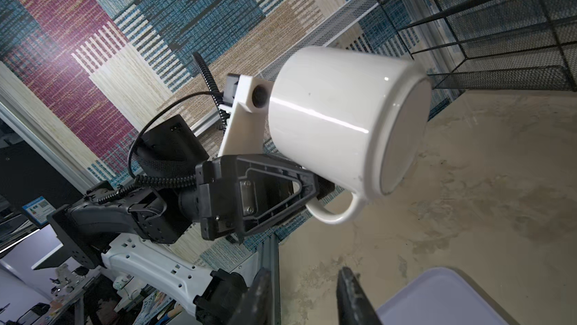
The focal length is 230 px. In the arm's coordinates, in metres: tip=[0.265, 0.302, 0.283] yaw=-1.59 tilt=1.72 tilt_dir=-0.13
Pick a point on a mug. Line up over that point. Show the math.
Mug: pixel (346, 117)
Spot straight below the gripper: below the image
Gap right in the image ~ 0.051 m
Gap up in the image ~ 0.045 m
Image right, in the arm's axes = (cos(yaw), sin(yaw)) = (cos(-1.59), sin(-1.59)) = (-0.019, -1.000)
Image up, in the arm's axes = (-sin(yaw), cos(yaw)) = (1.000, -0.019)
Move = gap right * image right + gap up * image up = 0.051 * (-0.019, -1.000) + 0.045 * (1.000, -0.019) = (0.044, -0.052) m
Target = tip + move = (0.265, 0.302) + (0.044, -0.052) = (0.309, 0.250) m
Length of the move = sqrt(0.044**2 + (-0.052)**2) = 0.068 m
Already lined up (within 0.02 m)? 0.068 >= 0.02, so no
